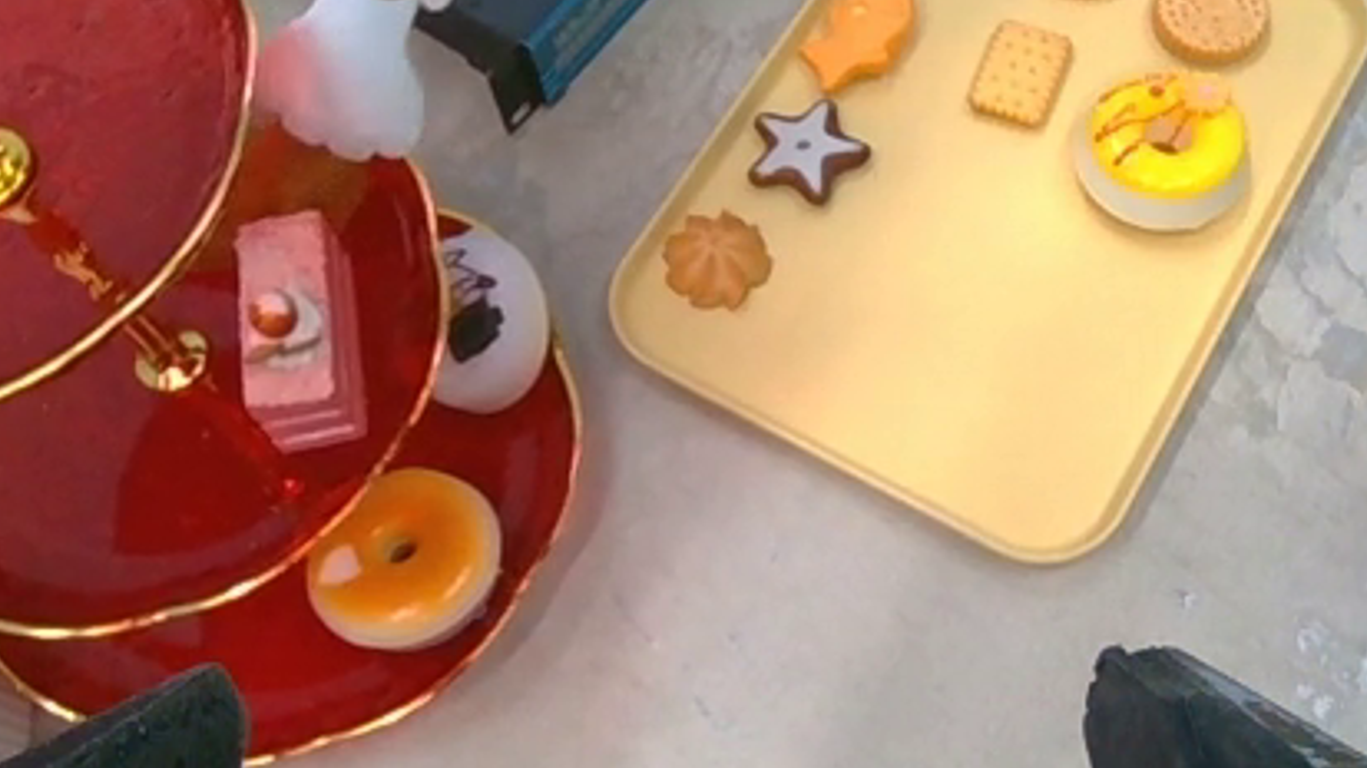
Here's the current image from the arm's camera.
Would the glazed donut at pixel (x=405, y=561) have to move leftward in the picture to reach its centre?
no
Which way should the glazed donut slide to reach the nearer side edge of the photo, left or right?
left
